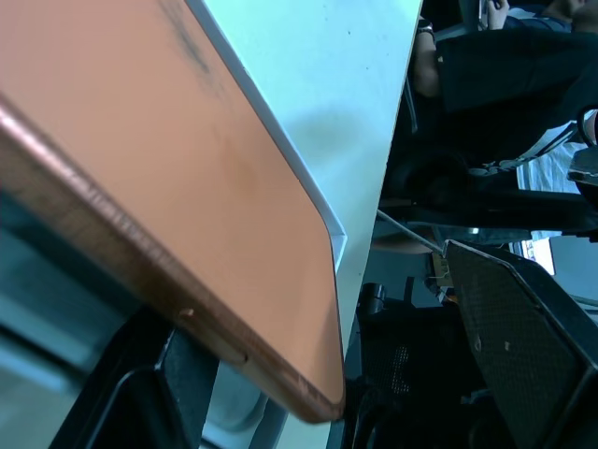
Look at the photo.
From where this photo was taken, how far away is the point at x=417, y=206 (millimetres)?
Depth: 1105 millimetres.
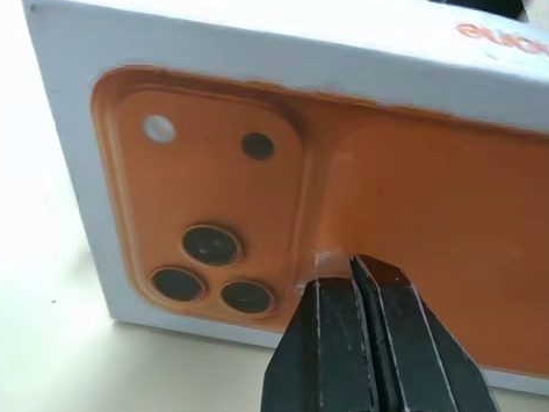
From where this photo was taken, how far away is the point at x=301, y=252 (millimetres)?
Depth: 100 millimetres.
